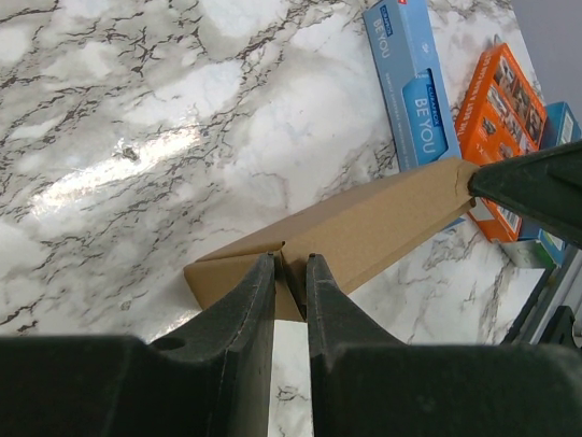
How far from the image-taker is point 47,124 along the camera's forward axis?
18.3cm

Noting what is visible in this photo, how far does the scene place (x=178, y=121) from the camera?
0.217 meters

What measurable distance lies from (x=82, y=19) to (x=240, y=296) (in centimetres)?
16.6

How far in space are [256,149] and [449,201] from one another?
110 mm

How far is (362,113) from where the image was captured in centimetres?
30.0

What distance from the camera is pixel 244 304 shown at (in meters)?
0.099

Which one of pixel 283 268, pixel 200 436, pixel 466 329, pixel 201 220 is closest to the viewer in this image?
pixel 200 436

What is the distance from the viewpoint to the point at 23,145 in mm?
176

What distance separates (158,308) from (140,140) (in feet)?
0.264

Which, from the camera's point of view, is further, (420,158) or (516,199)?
(420,158)

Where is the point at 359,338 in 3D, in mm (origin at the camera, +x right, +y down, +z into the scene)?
(13, 22, 78)

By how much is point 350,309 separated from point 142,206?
0.138m

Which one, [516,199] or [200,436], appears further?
[516,199]

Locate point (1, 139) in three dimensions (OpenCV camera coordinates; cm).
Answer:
(-11.6, -3.2, 17.2)

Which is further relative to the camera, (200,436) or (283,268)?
(283,268)

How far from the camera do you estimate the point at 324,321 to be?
87mm

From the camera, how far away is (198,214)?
0.218 metres

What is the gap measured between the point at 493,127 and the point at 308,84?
19.1 centimetres

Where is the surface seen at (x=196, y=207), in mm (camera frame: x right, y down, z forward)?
(-48, -6, 218)

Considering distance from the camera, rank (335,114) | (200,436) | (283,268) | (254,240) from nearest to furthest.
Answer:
(200,436) → (283,268) → (254,240) → (335,114)

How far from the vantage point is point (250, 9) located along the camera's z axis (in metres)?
0.253

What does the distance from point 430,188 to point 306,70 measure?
126 millimetres

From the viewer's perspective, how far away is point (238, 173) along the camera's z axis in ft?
0.770
